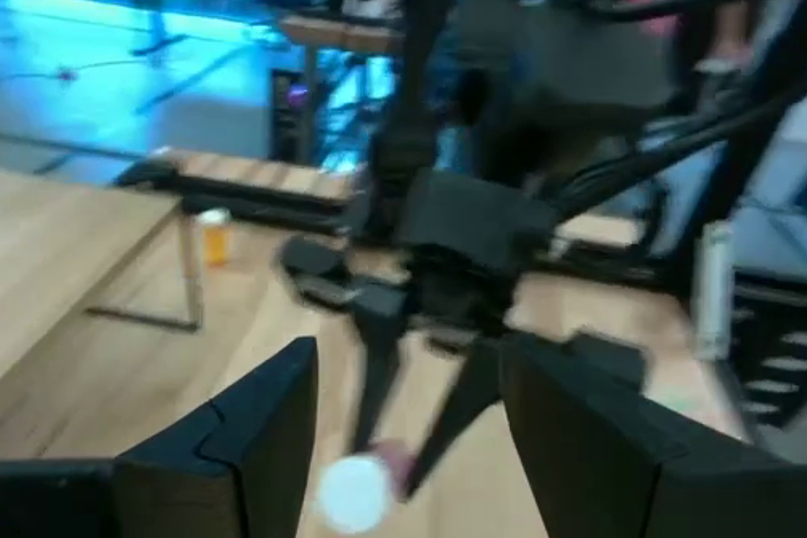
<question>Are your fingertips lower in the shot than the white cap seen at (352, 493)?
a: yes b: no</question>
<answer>b: no</answer>
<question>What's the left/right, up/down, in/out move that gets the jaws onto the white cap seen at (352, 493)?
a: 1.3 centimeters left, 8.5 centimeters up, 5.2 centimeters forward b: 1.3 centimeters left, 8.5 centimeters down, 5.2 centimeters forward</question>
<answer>b: 1.3 centimeters left, 8.5 centimeters down, 5.2 centimeters forward</answer>
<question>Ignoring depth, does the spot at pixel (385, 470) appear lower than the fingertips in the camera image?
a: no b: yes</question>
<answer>b: yes</answer>
